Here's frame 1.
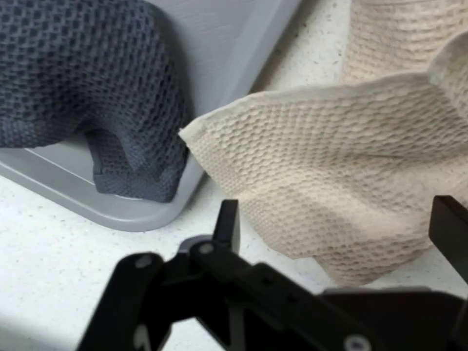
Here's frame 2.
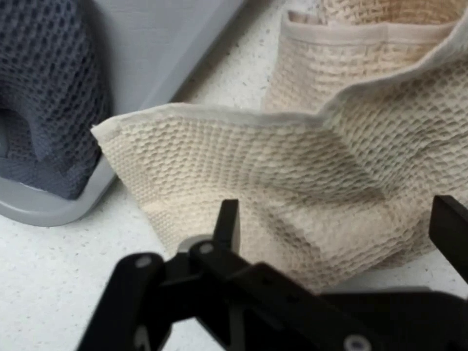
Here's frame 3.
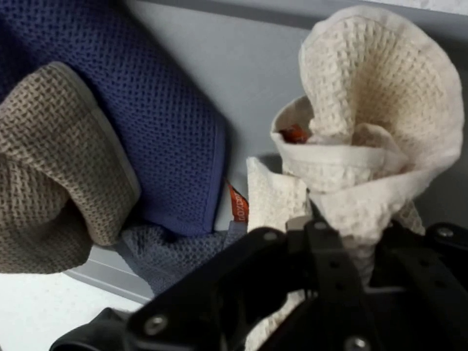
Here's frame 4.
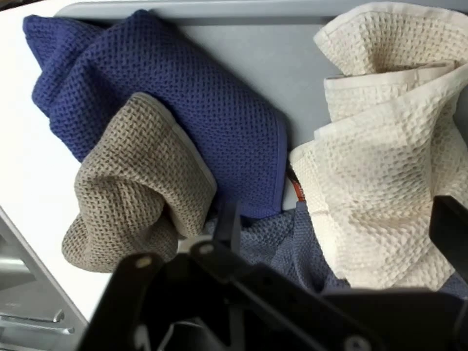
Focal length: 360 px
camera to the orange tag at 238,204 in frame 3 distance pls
11.3 inches
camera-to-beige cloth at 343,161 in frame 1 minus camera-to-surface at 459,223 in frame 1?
2.6 inches
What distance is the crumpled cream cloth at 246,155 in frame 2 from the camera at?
6.7 inches
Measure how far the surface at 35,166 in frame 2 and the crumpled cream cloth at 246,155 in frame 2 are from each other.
6.3 inches
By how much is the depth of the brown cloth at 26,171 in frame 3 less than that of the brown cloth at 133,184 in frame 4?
1.7 inches
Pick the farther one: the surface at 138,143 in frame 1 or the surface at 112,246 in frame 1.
the surface at 112,246 in frame 1
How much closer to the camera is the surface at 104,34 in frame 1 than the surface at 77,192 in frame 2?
2.2 inches
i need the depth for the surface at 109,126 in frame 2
8.2 inches
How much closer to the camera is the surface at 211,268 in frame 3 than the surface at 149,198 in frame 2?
5.1 inches
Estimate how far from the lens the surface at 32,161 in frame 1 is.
10.9 inches
